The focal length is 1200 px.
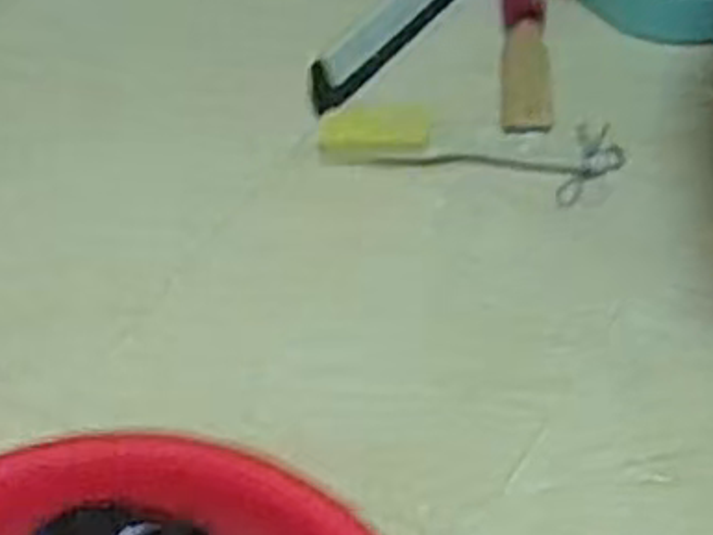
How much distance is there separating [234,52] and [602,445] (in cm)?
45.8

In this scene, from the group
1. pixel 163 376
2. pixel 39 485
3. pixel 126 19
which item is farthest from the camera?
pixel 126 19

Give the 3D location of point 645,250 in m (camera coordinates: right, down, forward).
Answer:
(0.215, -0.012, 0.881)

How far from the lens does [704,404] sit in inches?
31.10

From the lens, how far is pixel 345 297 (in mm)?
873

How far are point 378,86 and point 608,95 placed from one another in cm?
19.2

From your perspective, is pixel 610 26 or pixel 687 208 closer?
pixel 687 208

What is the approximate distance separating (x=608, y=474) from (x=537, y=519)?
55 millimetres

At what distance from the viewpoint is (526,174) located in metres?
0.925

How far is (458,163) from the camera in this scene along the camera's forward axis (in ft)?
3.062

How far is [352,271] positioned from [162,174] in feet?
0.574

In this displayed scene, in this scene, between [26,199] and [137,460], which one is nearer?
[137,460]

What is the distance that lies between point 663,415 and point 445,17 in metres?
0.412

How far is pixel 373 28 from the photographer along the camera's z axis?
1.009 metres

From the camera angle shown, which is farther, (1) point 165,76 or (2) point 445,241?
(1) point 165,76

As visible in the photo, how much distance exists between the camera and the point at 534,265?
2.893 feet

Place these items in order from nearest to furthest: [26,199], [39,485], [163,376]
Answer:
[39,485] < [163,376] < [26,199]

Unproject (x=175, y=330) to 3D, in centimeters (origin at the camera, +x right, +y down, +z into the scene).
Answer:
(-13.1, 4.6, 86.8)

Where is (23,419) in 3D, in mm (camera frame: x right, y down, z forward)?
(-230, 105, 834)

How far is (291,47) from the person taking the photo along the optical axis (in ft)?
3.295

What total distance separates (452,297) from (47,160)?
339 millimetres

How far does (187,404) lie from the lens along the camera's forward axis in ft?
2.722

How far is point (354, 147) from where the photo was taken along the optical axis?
37.09 inches
